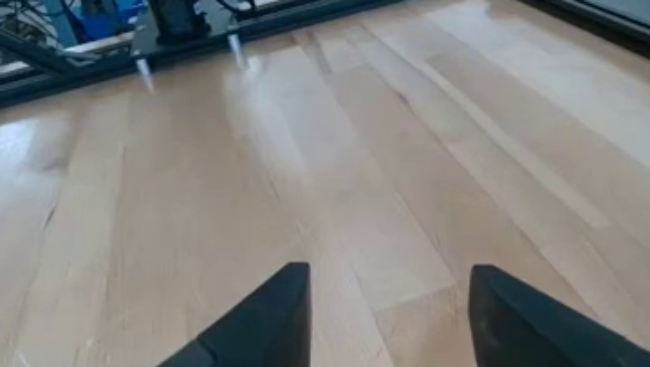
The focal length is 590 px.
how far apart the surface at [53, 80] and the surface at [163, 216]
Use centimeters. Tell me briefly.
Around 38.8 centimeters, point to point.
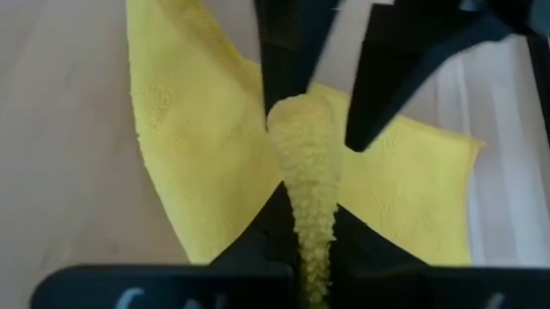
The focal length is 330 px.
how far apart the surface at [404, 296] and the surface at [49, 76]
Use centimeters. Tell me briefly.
Around 16.3 centimeters, point to point.
